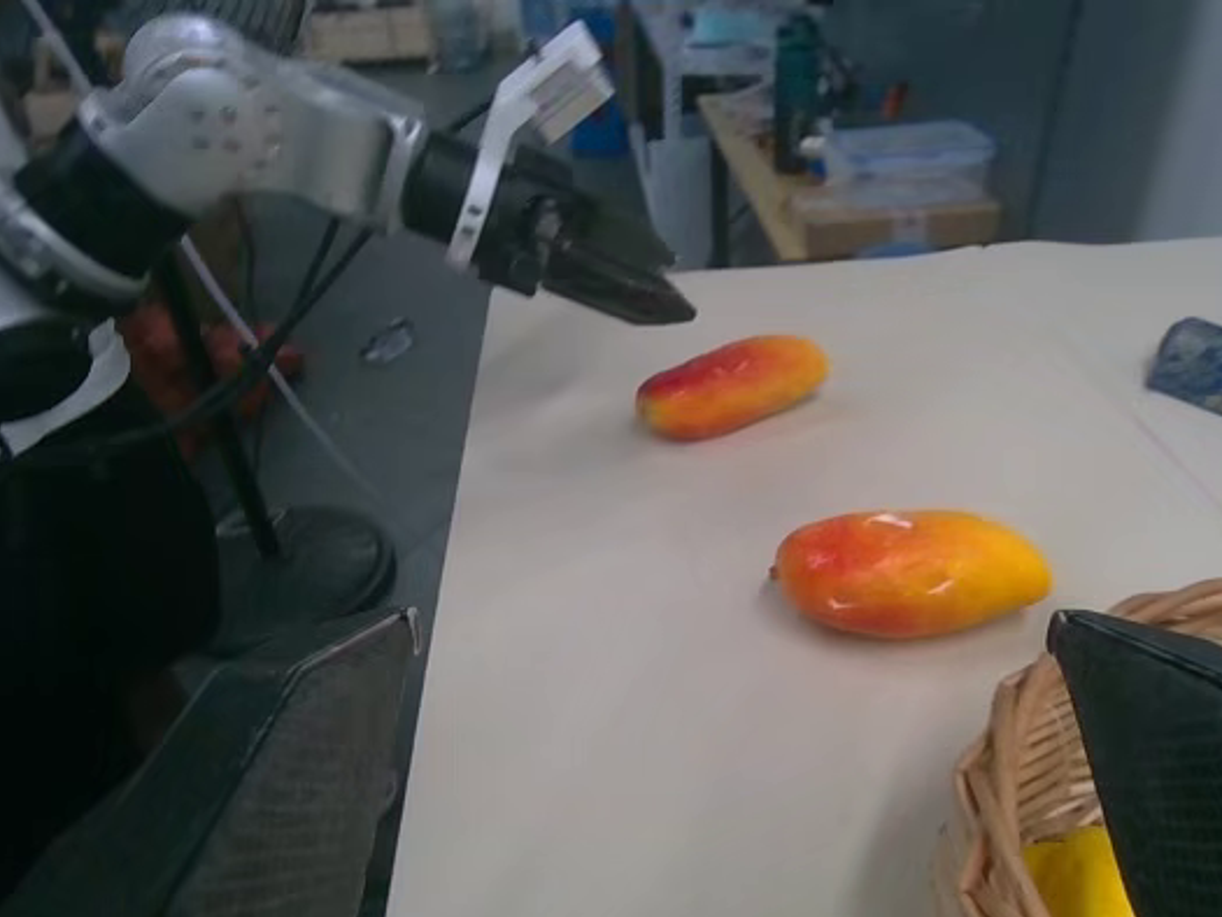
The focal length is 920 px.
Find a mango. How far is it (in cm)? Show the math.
Location: (894, 576)
Opposite edges: (771, 574), (1048, 574)
Span in the image = 1048 - 771 = 277 px
Physical span ≈ 11.0 cm
Depth = focal length × physical span / span in the image = 920 × 11.0 / 277 = 36.5 cm
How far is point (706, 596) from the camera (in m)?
0.406
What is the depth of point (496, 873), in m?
0.305
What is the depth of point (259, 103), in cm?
36.9
